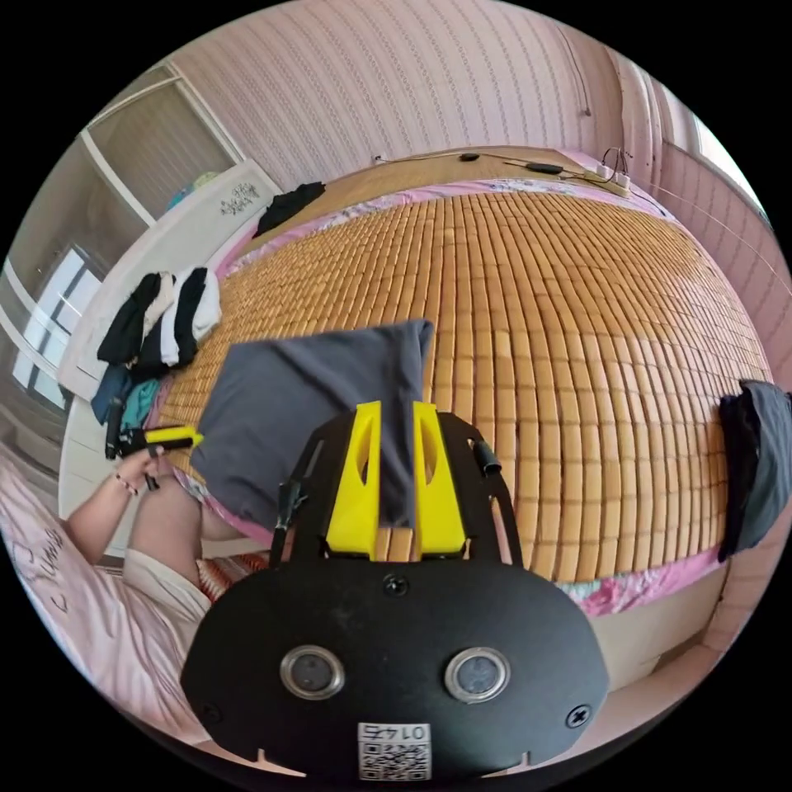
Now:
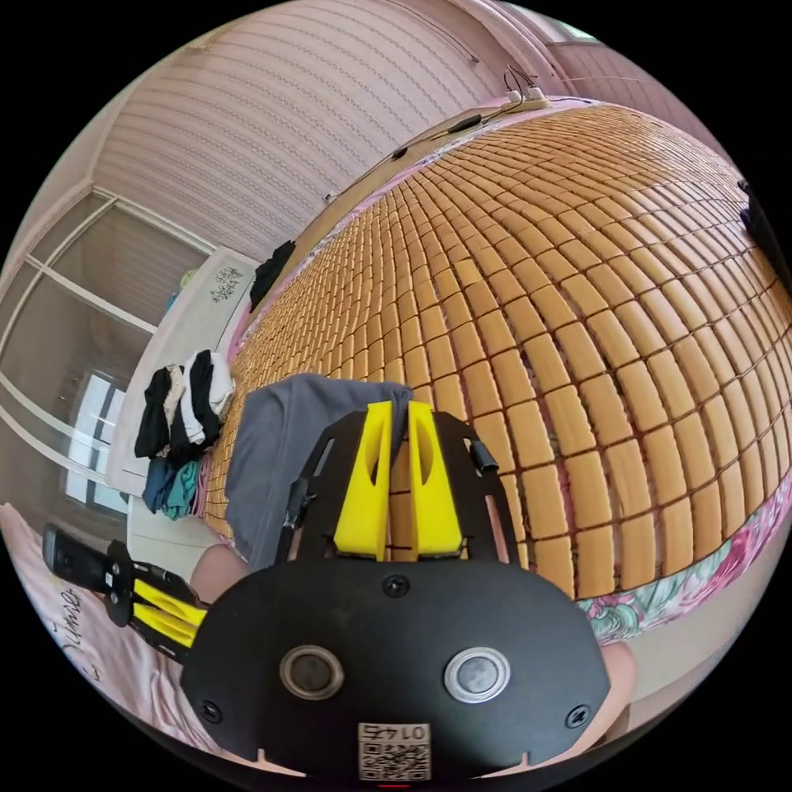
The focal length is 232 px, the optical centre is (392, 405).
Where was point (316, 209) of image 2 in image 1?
[360, 164]
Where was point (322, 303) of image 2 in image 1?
[353, 281]
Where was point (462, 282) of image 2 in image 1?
[495, 351]
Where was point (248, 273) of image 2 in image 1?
[265, 197]
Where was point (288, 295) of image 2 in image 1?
[308, 246]
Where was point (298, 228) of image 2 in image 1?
[334, 172]
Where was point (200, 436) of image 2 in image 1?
[174, 358]
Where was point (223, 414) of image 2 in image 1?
[202, 341]
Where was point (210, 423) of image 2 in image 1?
[187, 347]
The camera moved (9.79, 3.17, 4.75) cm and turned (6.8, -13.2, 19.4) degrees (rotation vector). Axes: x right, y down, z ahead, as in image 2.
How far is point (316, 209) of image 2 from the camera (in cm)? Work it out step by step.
Same point in image 1: (360, 164)
Lens distortion: too large to triangulate
Depth by eye ≈ 137.3 cm
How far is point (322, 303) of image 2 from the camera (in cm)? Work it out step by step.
Same point in image 1: (353, 281)
Lens distortion: too large to triangulate
Depth by eye ≈ 45.4 cm
